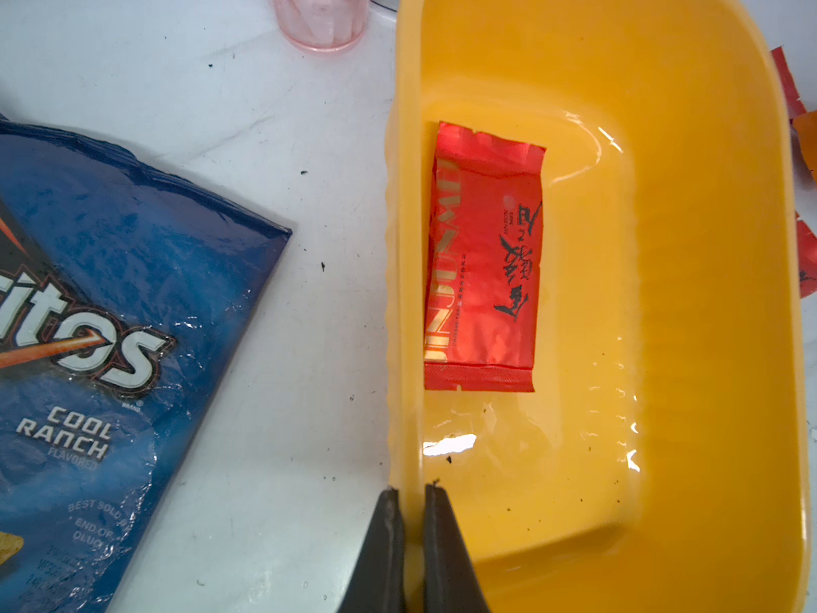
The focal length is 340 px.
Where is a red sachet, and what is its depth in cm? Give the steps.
Location: (486, 222)
Edges: (477, 390), (491, 135)
Apparent size = √((491 - 477)² + (390 - 135)²) = 255 px
True size ≈ 11.2 cm
Distance from the camera = focal length · true size / apparent size = 340 · 11.2 / 255 = 14.9 cm
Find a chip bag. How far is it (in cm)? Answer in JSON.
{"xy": [84, 275], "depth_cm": 15.0}
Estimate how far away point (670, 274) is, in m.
0.176
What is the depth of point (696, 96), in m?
0.159
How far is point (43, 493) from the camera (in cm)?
13.5
